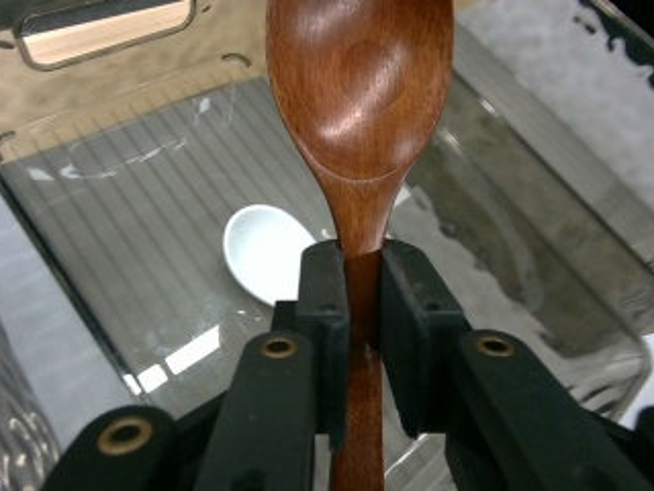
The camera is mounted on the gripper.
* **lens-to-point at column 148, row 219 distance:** 22 cm
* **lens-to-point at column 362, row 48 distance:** 8 cm
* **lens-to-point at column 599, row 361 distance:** 25 cm
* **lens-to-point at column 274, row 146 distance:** 26 cm
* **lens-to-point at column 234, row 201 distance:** 23 cm
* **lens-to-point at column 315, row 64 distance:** 8 cm
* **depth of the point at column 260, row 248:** 20 cm
